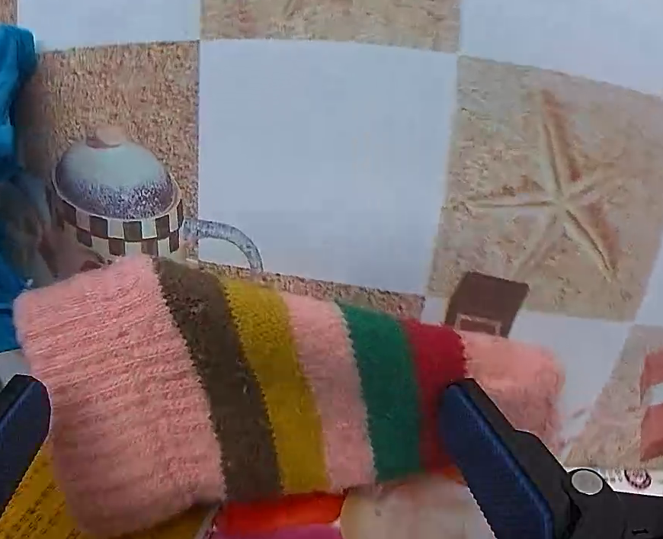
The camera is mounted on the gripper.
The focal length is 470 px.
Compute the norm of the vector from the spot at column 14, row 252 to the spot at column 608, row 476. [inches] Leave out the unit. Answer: 9.4
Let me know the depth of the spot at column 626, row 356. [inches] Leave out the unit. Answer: 4.8
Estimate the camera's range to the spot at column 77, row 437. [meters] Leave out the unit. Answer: 0.104
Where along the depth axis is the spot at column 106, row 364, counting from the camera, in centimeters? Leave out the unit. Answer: 11.4
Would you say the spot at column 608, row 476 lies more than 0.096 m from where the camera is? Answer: Yes
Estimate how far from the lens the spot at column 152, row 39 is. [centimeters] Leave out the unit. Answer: 10.8
